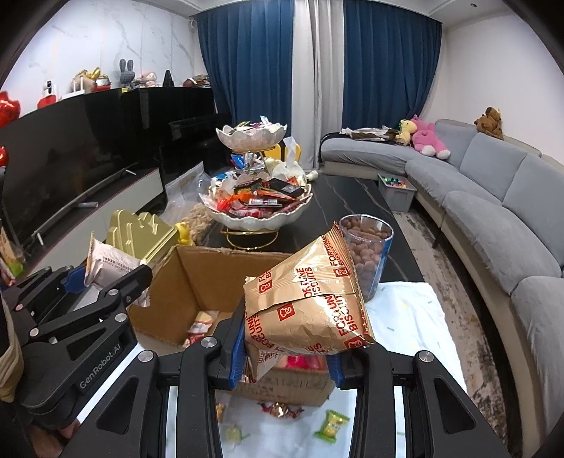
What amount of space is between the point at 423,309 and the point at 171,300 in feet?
1.459

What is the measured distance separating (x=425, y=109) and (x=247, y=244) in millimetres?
2822

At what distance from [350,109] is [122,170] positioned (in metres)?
2.414

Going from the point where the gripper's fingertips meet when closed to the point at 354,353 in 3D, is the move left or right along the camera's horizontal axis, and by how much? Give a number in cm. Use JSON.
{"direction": "right", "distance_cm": 2.5}

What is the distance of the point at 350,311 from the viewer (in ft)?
0.243

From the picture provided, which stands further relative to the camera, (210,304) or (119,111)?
(119,111)

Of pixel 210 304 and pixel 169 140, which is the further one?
pixel 169 140

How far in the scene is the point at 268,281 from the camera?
9.6 cm

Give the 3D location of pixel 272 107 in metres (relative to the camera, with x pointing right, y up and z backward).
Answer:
(-0.145, 1.535, -2.140)

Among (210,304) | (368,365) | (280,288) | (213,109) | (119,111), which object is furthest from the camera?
(213,109)

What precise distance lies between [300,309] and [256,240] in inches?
19.17

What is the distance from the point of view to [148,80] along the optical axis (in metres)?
1.279

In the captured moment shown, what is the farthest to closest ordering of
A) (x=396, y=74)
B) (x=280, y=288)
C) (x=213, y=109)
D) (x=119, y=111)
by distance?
1. (x=213, y=109)
2. (x=396, y=74)
3. (x=119, y=111)
4. (x=280, y=288)

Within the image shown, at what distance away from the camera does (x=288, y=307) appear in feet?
0.267

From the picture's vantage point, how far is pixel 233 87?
2059 millimetres

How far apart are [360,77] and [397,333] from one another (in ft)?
8.598

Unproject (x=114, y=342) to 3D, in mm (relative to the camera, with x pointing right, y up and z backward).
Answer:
(-78, -46, -68)

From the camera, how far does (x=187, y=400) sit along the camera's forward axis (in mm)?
45

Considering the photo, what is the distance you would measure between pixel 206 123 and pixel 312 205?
175.3 centimetres

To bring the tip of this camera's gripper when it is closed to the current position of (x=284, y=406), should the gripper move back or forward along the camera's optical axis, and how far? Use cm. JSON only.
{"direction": "forward", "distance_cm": 9.7}

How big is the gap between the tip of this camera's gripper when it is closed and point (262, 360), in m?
0.047

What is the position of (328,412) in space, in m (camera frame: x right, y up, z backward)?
(0.058, -0.229, -0.222)

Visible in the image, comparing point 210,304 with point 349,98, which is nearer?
point 210,304

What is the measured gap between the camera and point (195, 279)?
321mm

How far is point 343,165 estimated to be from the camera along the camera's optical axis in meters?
1.737

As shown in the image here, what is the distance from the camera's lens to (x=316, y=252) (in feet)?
0.322

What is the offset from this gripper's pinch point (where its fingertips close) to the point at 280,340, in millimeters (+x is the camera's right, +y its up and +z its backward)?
(-3, -1, 51)
